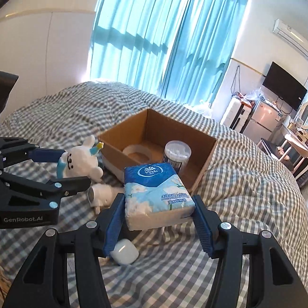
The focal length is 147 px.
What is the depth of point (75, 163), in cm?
14.4
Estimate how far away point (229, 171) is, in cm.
41.3
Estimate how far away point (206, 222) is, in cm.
8.2
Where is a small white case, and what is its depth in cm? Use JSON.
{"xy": [125, 251], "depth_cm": 22.1}
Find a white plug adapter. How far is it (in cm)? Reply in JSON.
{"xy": [102, 193], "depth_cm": 25.8}
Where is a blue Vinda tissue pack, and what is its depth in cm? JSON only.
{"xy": [157, 192], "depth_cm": 11.5}
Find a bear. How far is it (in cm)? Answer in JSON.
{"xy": [81, 161], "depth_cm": 14.5}
